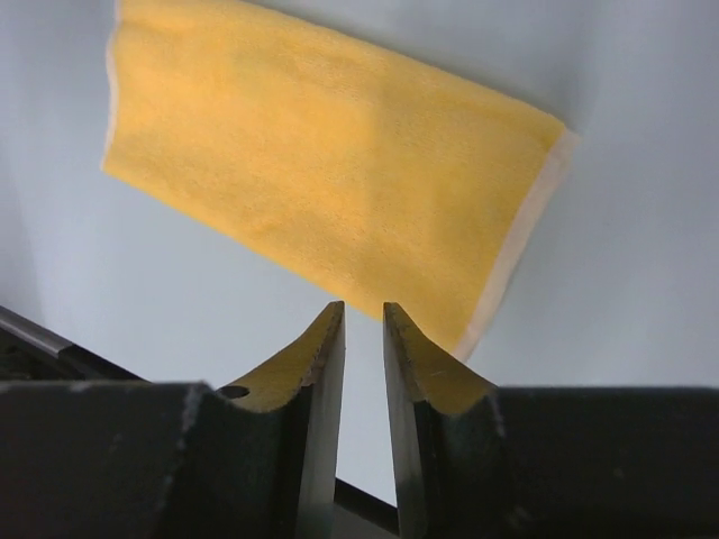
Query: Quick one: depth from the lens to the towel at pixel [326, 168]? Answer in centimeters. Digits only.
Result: 23.5
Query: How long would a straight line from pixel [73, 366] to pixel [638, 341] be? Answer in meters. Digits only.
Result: 0.451
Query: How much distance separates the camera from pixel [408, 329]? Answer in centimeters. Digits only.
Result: 11.6
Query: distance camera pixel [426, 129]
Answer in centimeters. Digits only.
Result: 20.8
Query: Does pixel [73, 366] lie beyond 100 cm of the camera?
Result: Nope
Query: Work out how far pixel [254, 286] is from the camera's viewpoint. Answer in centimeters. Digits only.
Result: 29.5
